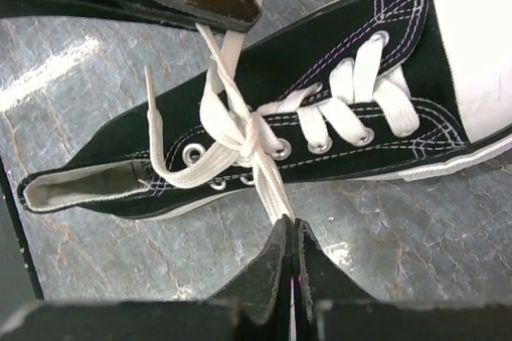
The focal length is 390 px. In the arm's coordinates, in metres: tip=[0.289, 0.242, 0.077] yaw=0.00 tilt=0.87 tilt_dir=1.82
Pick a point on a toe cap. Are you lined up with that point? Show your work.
Toe cap: pixel (509, 29)
Going straight down, the gripper lands at: (330, 211)
Gap right in the image ≈ 0.078 m
Gap up in the image ≈ 0.074 m
Image right, in the arm's axes = (cos(yaw), sin(yaw)) = (cos(0.00), sin(0.00)) = (1.000, 0.000)
Image up, in the arm's axes = (-sin(yaw), cos(yaw)) = (0.000, 1.000)
Move = gap right * image right + gap up * image up = 0.078 * (1.000, 0.000) + 0.074 * (0.000, 1.000) = (0.078, 0.074) m
Goal = tip + move = (0.289, 0.242) + (0.078, 0.074) = (0.367, 0.316) m
Distance to move = sqrt(0.078^2 + 0.074^2) = 0.108 m
Lined up (within 0.02 m)? 0.108 >= 0.02, so no
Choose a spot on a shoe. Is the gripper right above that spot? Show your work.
Shoe: pixel (429, 70)
Going straight down, the gripper lands at: (330, 211)
Gap right in the image ≈ 0.050 m
Gap up in the image ≈ 0.060 m
Image right, in the arm's axes = (cos(yaw), sin(yaw)) = (cos(0.00), sin(0.00)) = (1.000, 0.000)
Image up, in the arm's axes = (-sin(yaw), cos(yaw)) = (0.000, 1.000)
Move = gap right * image right + gap up * image up = 0.050 * (1.000, 0.000) + 0.060 * (0.000, 1.000) = (0.050, 0.060) m
Goal = tip + move = (0.289, 0.242) + (0.050, 0.060) = (0.339, 0.302) m
Distance to move = sqrt(0.050^2 + 0.060^2) = 0.078 m
Lined up (within 0.02 m)? 0.078 >= 0.02, so no
